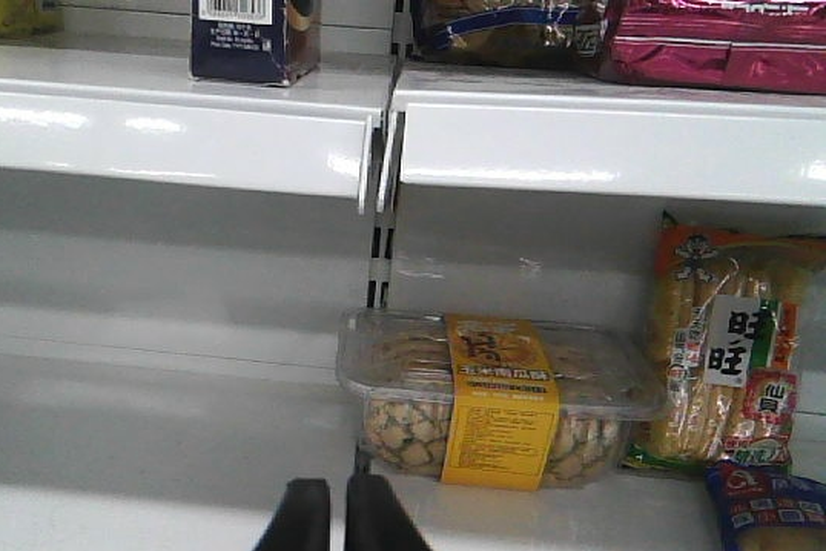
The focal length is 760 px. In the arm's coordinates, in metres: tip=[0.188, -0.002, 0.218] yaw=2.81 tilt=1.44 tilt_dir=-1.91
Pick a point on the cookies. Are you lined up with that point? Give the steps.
Cookies: at (254, 37)
Going straight down, the gripper lands at: (333, 534)
Gap right in the picture ≈ -0.033 m
Gap up in the picture ≈ 0.251 m
Picture right, in the arm's axes = (cos(yaw), sin(yaw)) = (cos(2.81), sin(2.81)) = (-0.946, 0.326)
Picture up, in the arm's axes = (-sin(yaw), cos(yaw)) = (-0.326, -0.946)
Move = gap right · picture right + gap up · picture up = -0.033 · (-0.946, 0.326) + 0.251 · (-0.326, -0.946) = (-0.051, -0.248) m
Target = tip + move = (0.188, -0.002) + (-0.051, -0.248) = (0.137, -0.250) m
Distance to move = √((-0.051)² + (-0.248)²) = 0.253 m
Lined up (within 0.02 m)? 0.253 ≥ 0.02, so no
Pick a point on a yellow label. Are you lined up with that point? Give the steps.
Yellow label: at (496, 399)
Going straight down, the gripper lands at: (333, 534)
Gap right in the picture ≈ 0.128 m
Gap up in the picture ≈ 0.353 m
Picture right, in the arm's axes = (cos(yaw), sin(yaw)) = (cos(2.81), sin(2.81)) = (-0.946, 0.326)
Picture up, in the arm's axes = (-sin(yaw), cos(yaw)) = (-0.326, -0.946)
Move = gap right · picture right + gap up · picture up = 0.128 · (-0.946, 0.326) + 0.353 · (-0.326, -0.946) = (-0.236, -0.292) m
Target = tip + move = (0.188, -0.002) + (-0.236, -0.292) = (-0.048, -0.294) m
Distance to move = √((-0.236)² + (-0.292)²) = 0.375 m
Lined up (within 0.02 m)? 0.375 ≥ 0.02, so no
